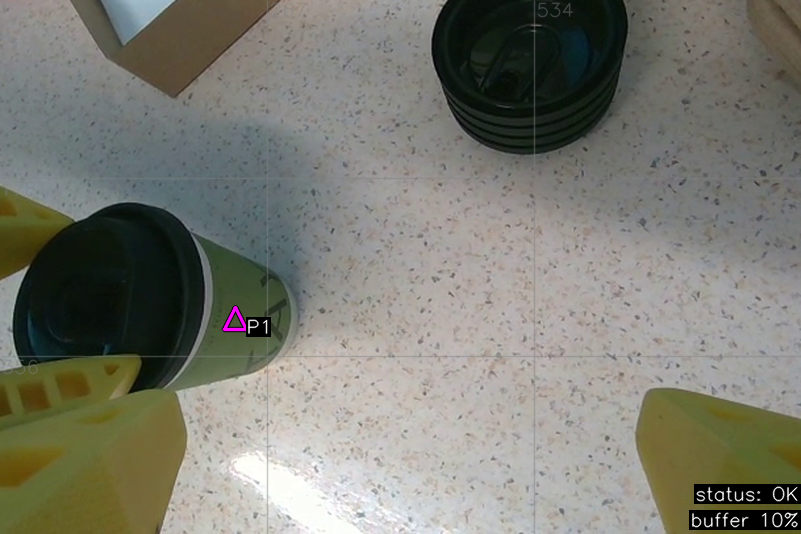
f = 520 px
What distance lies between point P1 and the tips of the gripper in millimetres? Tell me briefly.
The separation between the fingertips and point P1 measures 162 millimeters.
